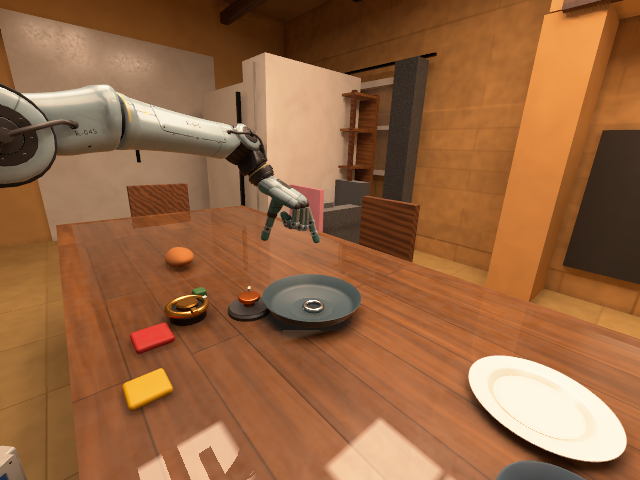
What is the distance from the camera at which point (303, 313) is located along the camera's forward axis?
90.8 cm

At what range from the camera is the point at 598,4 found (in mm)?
2003

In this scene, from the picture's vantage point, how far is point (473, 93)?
3.15m

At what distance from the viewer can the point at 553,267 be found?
9.464 ft

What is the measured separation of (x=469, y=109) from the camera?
3.21 m

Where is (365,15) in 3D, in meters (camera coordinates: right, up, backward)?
(0.616, 3.041, -3.974)

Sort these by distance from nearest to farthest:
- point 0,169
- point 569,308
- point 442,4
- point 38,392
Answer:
point 0,169, point 38,392, point 569,308, point 442,4

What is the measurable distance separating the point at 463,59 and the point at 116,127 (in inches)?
148.06

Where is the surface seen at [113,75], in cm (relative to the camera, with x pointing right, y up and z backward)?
(-272.3, 216.9, -386.9)

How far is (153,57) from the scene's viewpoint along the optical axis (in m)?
4.10

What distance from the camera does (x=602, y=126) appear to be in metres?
2.46

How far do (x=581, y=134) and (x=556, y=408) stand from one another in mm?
2708

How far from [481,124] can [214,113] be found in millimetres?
3249

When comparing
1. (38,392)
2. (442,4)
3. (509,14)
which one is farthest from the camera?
(442,4)

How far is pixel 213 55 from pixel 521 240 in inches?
195.19

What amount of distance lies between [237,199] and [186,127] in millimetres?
3406

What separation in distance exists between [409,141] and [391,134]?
0.27 metres

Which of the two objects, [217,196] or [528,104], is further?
[217,196]

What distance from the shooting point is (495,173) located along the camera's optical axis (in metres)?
3.12

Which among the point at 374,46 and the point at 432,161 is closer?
the point at 432,161

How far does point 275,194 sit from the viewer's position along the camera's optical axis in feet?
2.26

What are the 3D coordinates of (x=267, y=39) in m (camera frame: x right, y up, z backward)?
(-0.917, 3.503, -5.127)

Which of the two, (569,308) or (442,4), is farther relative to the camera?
(442,4)
